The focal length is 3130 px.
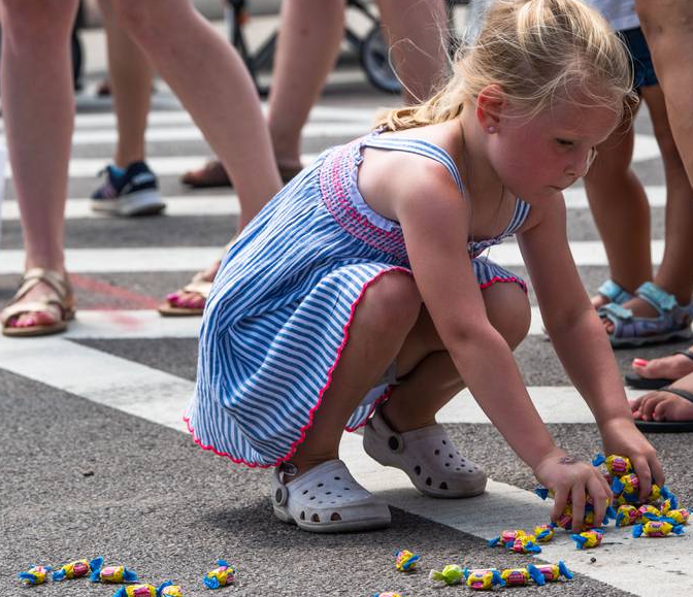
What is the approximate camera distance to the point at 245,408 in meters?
5.22

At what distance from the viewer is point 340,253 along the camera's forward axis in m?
5.20

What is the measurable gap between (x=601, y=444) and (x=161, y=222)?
5718 mm

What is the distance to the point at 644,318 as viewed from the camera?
7432 millimetres

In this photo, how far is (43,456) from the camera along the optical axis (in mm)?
6048

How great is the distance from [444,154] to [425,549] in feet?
2.09

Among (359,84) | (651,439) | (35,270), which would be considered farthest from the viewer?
(359,84)

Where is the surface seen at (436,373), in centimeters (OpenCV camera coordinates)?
(15, 13, 535)

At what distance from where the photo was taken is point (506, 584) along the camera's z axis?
4400 mm

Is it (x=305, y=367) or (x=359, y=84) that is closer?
(x=305, y=367)

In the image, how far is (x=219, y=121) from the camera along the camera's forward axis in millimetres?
8181

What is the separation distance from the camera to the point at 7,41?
8.30 meters

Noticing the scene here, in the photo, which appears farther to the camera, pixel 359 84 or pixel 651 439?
pixel 359 84

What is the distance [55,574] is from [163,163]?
31.8ft

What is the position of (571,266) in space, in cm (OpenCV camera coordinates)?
(38, -5, 529)

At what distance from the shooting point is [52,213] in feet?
27.6

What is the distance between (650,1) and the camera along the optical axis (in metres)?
5.93

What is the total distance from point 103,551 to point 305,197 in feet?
2.61

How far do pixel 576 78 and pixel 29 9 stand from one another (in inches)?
143

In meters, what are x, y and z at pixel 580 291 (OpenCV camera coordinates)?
(0.39, -0.01, 5.25)

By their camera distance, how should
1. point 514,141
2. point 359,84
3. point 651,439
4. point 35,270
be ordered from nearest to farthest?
point 514,141, point 651,439, point 35,270, point 359,84

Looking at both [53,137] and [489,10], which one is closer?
[489,10]

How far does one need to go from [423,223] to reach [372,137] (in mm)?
516
